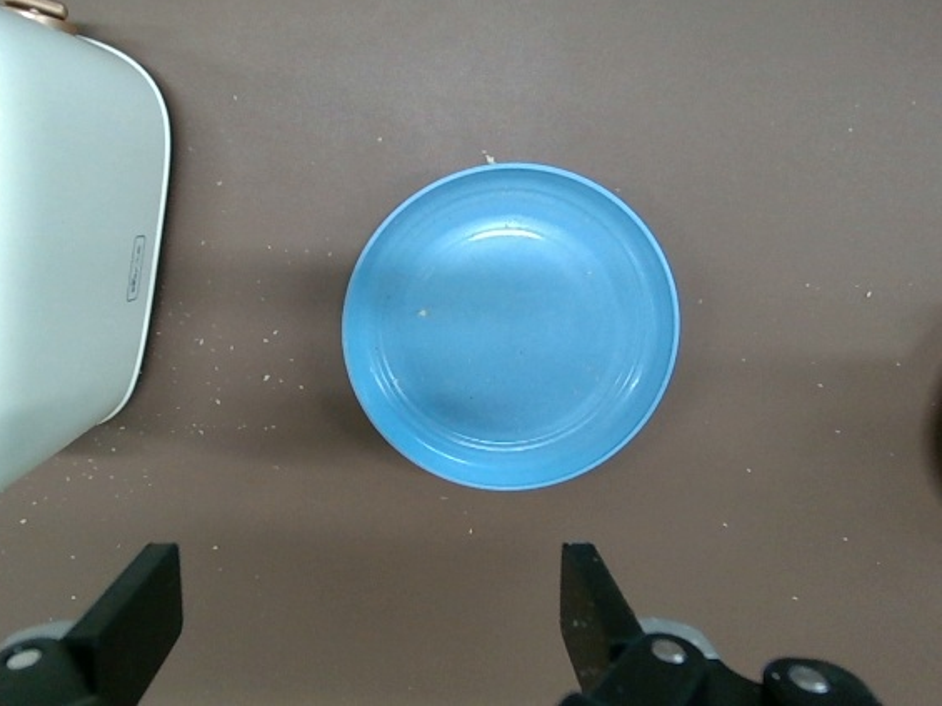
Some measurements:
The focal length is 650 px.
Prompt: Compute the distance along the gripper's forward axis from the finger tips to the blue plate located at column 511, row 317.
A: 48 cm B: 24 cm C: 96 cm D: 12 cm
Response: B

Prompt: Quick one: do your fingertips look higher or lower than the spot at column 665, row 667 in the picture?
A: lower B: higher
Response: B

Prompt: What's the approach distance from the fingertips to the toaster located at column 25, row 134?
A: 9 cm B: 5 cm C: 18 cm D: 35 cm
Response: A

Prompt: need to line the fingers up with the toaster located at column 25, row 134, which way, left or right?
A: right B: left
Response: B

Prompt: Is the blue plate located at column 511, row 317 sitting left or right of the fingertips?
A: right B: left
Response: A

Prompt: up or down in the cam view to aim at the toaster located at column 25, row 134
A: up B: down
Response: A

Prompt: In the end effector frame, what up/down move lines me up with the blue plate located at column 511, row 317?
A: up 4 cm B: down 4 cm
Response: A

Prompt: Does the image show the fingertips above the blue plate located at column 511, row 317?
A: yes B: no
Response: B

